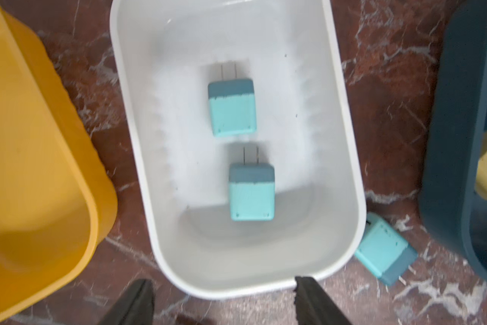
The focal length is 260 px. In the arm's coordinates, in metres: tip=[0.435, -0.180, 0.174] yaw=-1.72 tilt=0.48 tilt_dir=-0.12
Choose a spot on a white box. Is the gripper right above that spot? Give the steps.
White box: at (344, 141)
Spot straight below the gripper: (225, 202)
Error right in the image ≈ 0.090 m
Error up in the image ≈ 0.055 m
Image right, in the arm's axes = (cos(yaw), sin(yaw)) = (cos(-1.72), sin(-1.72)) = (-0.149, -0.989)
Image up, in the arm's axes = (-sin(yaw), cos(yaw)) = (0.989, -0.149)
Move = error right · image right + error up · image up = 0.090 · (-0.149, -0.989) + 0.055 · (0.989, -0.149) = (0.041, -0.097) m
Target = tip + move = (0.435, -0.180) + (0.041, -0.097) = (0.476, -0.277) m
Length of the move = √(0.041² + (-0.097)²) = 0.105 m
Lined up (within 0.02 m)? 0.105 ≥ 0.02, so no
